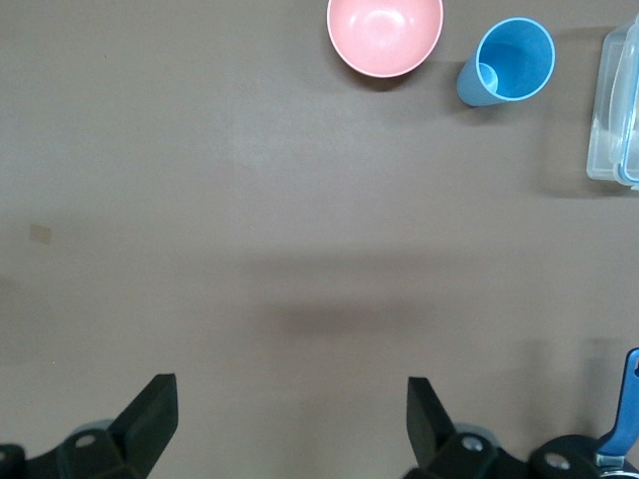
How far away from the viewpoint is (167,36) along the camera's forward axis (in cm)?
51.3

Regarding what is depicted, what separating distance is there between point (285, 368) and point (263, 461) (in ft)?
0.524

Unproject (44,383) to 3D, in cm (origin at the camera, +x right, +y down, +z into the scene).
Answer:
(-41.6, 21.7, 58.6)

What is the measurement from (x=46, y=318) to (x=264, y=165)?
39.4 centimetres

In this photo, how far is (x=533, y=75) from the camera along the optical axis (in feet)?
1.444

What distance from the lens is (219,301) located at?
1.847 feet

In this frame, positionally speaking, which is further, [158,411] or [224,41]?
[224,41]

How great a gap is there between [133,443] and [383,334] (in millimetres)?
483

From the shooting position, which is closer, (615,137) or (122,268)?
(615,137)

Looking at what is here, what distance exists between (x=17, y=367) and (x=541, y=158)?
815mm

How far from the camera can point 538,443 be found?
59.1 cm

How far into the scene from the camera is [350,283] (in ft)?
1.827

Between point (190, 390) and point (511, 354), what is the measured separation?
48.0 cm

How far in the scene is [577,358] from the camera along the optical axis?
57.0 centimetres

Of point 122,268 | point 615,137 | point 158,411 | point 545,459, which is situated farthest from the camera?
point 122,268

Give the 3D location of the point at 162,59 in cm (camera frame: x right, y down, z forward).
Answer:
(-20.8, -23.8, 51.7)

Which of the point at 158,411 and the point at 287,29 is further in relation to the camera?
the point at 287,29

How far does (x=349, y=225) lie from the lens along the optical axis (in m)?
0.545

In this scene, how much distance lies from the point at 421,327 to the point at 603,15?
0.476m

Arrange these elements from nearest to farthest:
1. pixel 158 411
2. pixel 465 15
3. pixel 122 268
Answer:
pixel 158 411
pixel 465 15
pixel 122 268

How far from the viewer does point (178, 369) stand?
22.82 inches

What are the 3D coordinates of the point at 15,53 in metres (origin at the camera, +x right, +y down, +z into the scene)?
(-0.402, -0.247, 0.519)

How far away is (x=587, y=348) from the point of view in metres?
0.568
